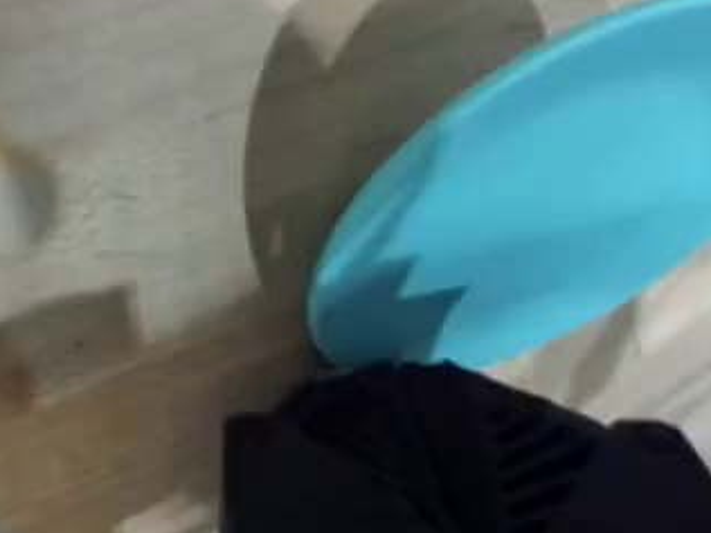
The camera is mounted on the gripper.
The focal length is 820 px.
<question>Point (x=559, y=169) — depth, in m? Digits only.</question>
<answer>0.189</answer>
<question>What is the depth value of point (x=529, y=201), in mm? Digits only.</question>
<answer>192</answer>
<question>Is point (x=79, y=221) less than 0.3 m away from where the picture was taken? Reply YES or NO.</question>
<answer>YES</answer>
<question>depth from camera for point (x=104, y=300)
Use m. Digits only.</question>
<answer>0.144</answer>
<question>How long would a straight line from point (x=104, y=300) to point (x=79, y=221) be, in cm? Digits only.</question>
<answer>1.7</answer>
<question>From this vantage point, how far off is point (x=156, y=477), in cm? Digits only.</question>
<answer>17.1</answer>
